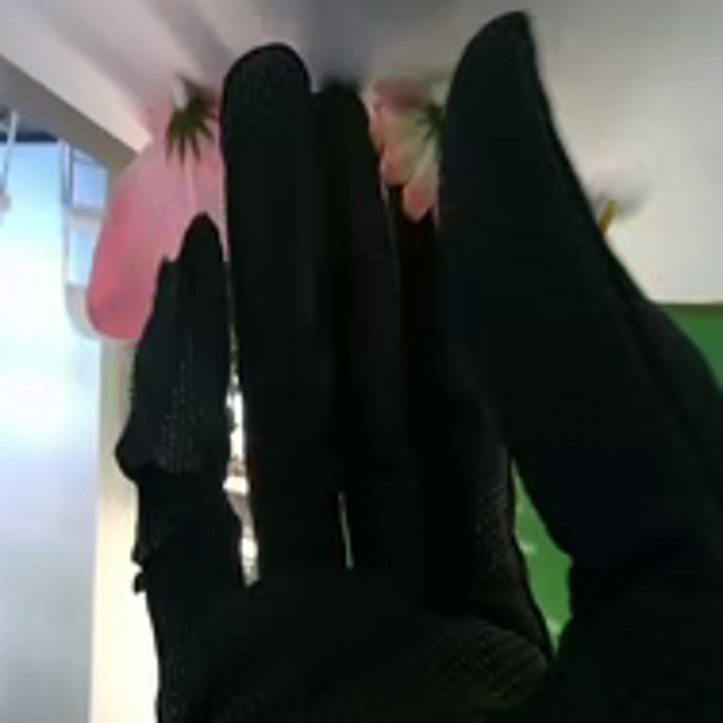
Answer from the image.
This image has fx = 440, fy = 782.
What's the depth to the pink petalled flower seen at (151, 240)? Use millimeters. ~137 mm
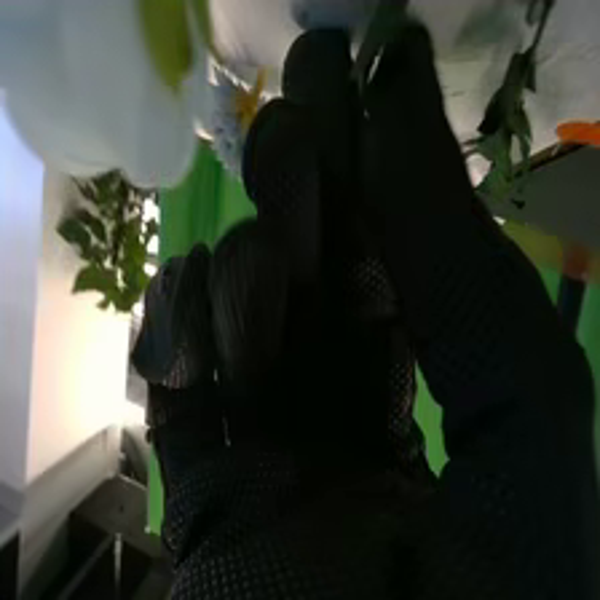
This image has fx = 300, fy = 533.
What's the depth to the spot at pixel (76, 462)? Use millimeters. ~2858 mm
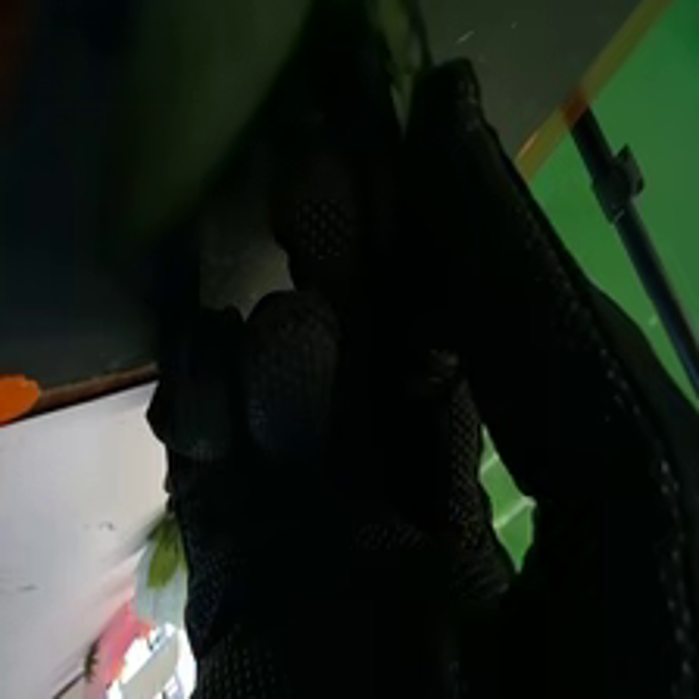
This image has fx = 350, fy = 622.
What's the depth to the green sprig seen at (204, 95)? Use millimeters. ~73 mm
